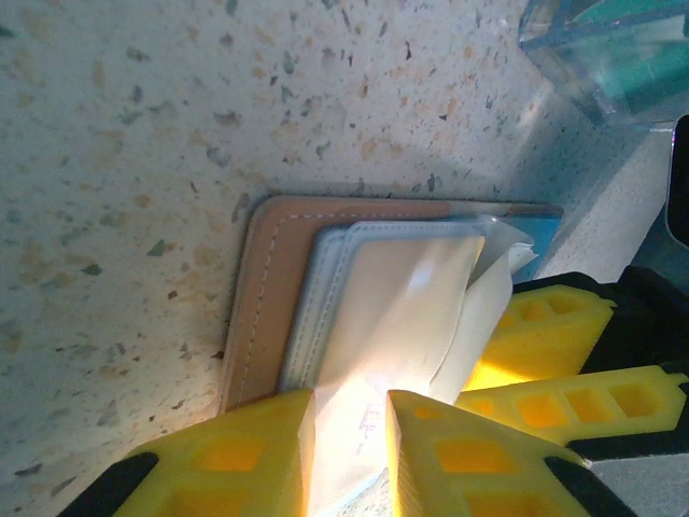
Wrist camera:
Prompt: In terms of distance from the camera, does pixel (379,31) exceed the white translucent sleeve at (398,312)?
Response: No.

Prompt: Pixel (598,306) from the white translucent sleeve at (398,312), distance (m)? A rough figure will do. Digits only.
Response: 0.08

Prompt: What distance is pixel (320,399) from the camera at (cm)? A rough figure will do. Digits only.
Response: 10

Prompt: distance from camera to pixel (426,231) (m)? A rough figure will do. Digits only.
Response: 0.10

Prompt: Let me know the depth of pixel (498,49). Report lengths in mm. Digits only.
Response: 99

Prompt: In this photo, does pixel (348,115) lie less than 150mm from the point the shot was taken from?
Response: Yes.

